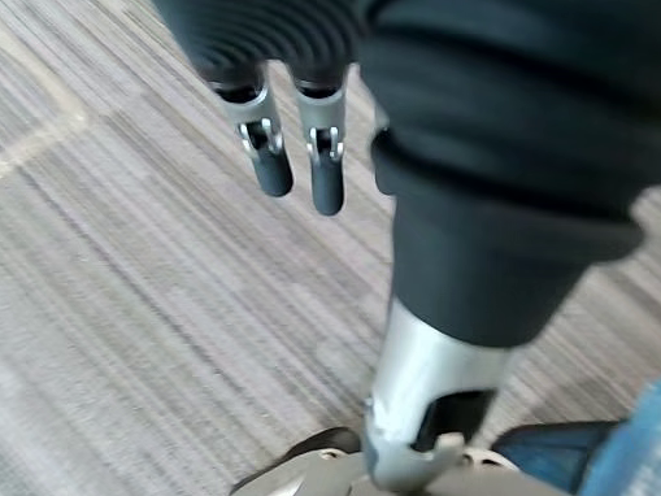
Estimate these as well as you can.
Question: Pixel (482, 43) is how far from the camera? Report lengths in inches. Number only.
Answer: 1.9

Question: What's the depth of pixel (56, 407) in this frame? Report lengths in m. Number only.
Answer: 0.551

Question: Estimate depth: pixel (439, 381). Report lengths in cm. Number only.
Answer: 6.6

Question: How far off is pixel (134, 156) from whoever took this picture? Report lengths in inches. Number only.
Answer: 27.7

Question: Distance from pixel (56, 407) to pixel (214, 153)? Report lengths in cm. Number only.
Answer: 44.2

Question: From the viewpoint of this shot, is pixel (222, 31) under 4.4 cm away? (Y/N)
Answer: N

